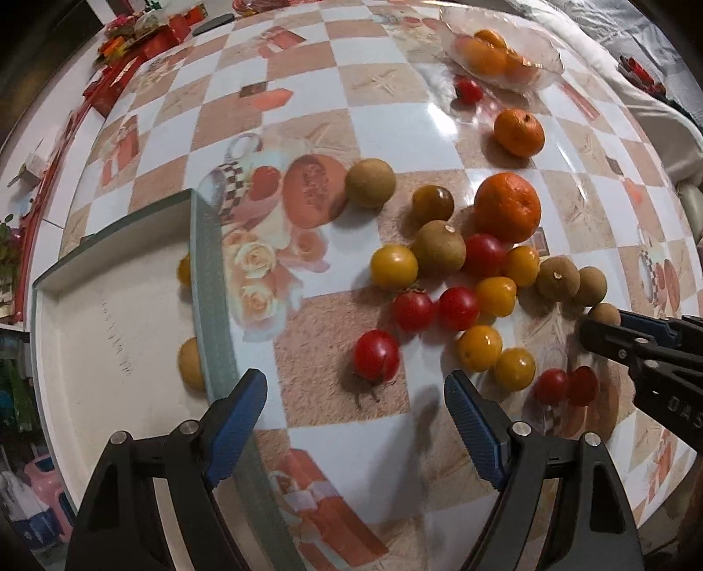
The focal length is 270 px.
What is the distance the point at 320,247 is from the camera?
5.56 inches

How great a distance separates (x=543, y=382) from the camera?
112 mm

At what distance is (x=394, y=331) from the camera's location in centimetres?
13.2

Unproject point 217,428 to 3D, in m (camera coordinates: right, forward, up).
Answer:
(-0.042, 0.070, -0.040)

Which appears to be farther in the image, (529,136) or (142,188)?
(142,188)

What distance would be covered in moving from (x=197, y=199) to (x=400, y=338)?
0.124 metres

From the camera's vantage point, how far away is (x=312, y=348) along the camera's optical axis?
0.133 m

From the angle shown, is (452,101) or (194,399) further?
(452,101)

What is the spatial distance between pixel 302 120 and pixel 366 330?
0.490 ft

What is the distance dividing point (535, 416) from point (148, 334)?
0.235 metres

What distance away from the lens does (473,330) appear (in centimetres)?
11.6

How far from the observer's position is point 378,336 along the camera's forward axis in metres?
0.117

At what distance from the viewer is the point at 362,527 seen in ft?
0.371

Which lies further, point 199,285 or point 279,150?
point 279,150

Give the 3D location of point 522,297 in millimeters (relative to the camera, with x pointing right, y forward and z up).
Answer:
(95, 131, 1)

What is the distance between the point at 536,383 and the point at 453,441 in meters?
0.058

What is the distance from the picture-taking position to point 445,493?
0.115 meters

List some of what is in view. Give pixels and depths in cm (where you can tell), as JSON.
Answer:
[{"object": "red tomato", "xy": [376, 355], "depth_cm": 11.3}, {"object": "white tray", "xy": [110, 316]}]
